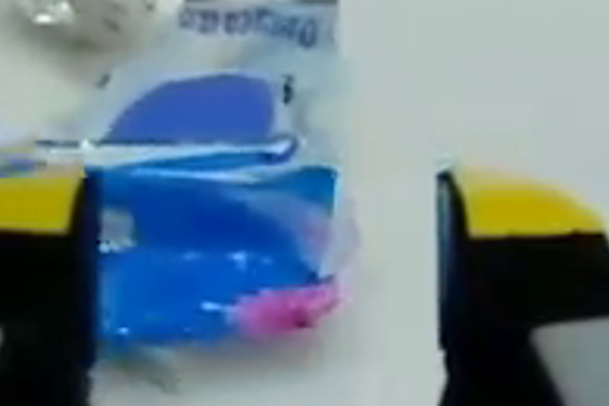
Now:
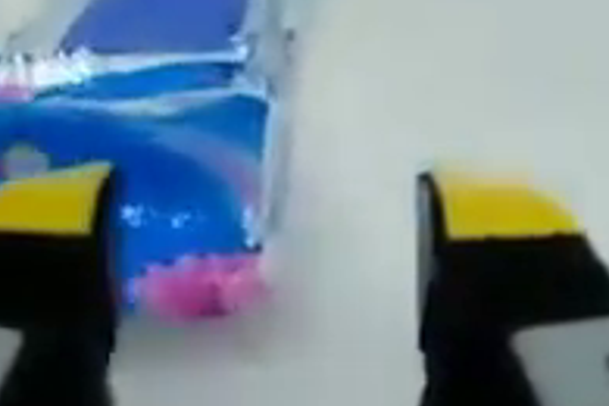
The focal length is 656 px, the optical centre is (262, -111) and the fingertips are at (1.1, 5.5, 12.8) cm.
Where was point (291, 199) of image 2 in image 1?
[355, 246]
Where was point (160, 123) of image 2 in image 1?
[242, 188]
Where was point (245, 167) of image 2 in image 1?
[317, 221]
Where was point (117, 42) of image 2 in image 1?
[161, 136]
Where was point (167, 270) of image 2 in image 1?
[255, 299]
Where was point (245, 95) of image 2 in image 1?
[317, 167]
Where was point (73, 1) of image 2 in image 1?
[112, 101]
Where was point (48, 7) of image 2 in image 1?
[87, 104]
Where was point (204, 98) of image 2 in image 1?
[282, 170]
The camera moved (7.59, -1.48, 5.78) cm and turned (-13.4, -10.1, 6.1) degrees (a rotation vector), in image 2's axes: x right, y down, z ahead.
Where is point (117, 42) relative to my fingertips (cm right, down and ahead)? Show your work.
Match in image 1: (161, 136)
Lens distortion: significant, but it mostly cancels in the depth
With the camera's turn undone = (161, 136) rotated by (13.4, 10.1, -6.1) degrees = (297, -26)
Shift in x = 297 - 117 = 180 px
Pixels from centre = 297 - 262 = 35 px
Depth = (focal length · move right - pixels from centre · move ahead) / shift = (656 · 7.59 - 35 · 5.78) / 180 = (4979.04 - 202.3) / 180 = 4776.74 / 180 = 26.5 cm
Right of the camera ≈ -6.1 cm
Down from the camera ≈ 6.4 cm
Offset = (right, down, depth) - fingertips = (-6.1, 6.4, 26.5) - (1.1, 5.5, 12.8) = (-7.2, 0.9, 13.7) cm
Is that point where the fingertips would close? no
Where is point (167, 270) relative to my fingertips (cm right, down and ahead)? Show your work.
Match in image 1: (255, 299)
Lens distortion: too large to triangulate
Depth ≈ 16.1 cm
Right of the camera ≈ -2.7 cm
Down from the camera ≈ 10.7 cm
Offset = (right, down, depth) - fingertips = (-2.7, 10.7, 16.1) - (1.1, 5.5, 12.8) = (-3.8, 5.2, 3.3) cm
Is that point where the fingertips would close? no
